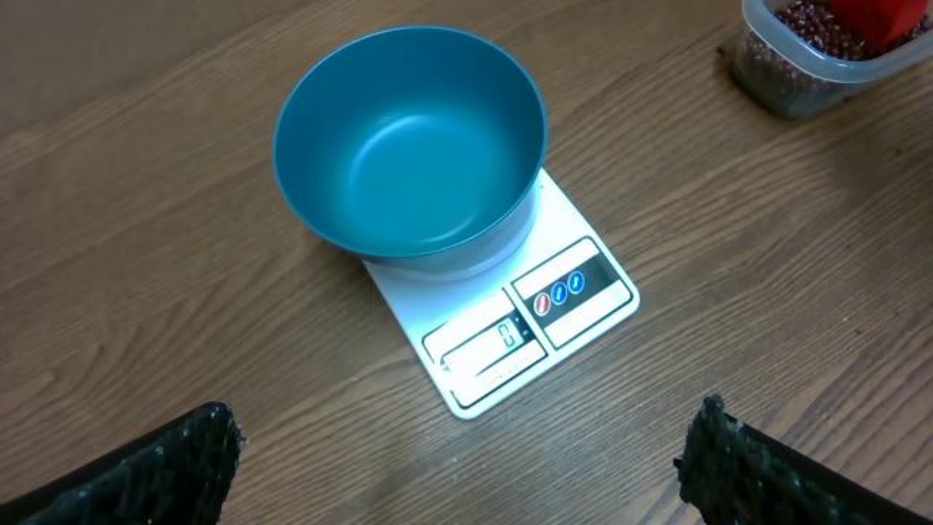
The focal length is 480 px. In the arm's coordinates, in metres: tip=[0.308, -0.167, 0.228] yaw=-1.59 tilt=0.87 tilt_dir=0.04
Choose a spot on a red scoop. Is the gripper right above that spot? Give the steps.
Red scoop: at (876, 21)
Where the gripper would land: (487, 459)
Gap right in the picture ≈ 0.279 m
Gap up in the picture ≈ 0.286 m
Picture right, in the arm's axes = (cos(yaw), sin(yaw)) = (cos(-1.59), sin(-1.59)) = (-0.019, -1.000)
Picture up, in the arm's axes = (-sin(yaw), cos(yaw)) = (1.000, -0.019)
Move = gap right × picture right + gap up × picture up = 0.279 × (-0.019, -1.000) + 0.286 × (1.000, -0.019) = (0.281, -0.284) m
Goal = tip + move = (0.308, -0.167) + (0.281, -0.284) = (0.589, -0.451) m
Distance to move = √(0.281² + (-0.284)²) = 0.400 m
Lined up (within 0.02 m)? 0.400 ≥ 0.02, so no
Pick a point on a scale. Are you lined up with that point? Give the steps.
Scale: at (497, 323)
Where the gripper would land: (487, 459)
Gap right in the picture ≈ 0.008 m
Gap up in the picture ≈ 0.087 m
Picture right, in the arm's axes = (cos(yaw), sin(yaw)) = (cos(-1.59), sin(-1.59)) = (-0.019, -1.000)
Picture up, in the arm's axes = (-sin(yaw), cos(yaw)) = (1.000, -0.019)
Move = gap right × picture right + gap up × picture up = 0.008 × (-0.019, -1.000) + 0.087 × (1.000, -0.019) = (0.087, -0.010) m
Goal = tip + move = (0.308, -0.167) + (0.087, -0.010) = (0.395, -0.177) m
Distance to move = √(0.087² + (-0.010)²) = 0.088 m
Lined up (within 0.02 m)? 0.088 ≥ 0.02, so no
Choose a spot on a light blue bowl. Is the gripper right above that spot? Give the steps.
Light blue bowl: at (410, 143)
Where the gripper would land: (487, 459)
Gap right in the picture ≈ -0.055 m
Gap up in the picture ≈ 0.218 m
Picture right, in the arm's axes = (cos(yaw), sin(yaw)) = (cos(-1.59), sin(-1.59)) = (-0.019, -1.000)
Picture up, in the arm's axes = (-sin(yaw), cos(yaw)) = (1.000, -0.019)
Move = gap right × picture right + gap up × picture up = -0.055 × (-0.019, -1.000) + 0.218 × (1.000, -0.019) = (0.219, 0.051) m
Goal = tip + move = (0.308, -0.167) + (0.219, 0.051) = (0.527, -0.116) m
Distance to move = √(0.219² + 0.051²) = 0.225 m
Lined up (within 0.02 m)? 0.225 ≥ 0.02, so no
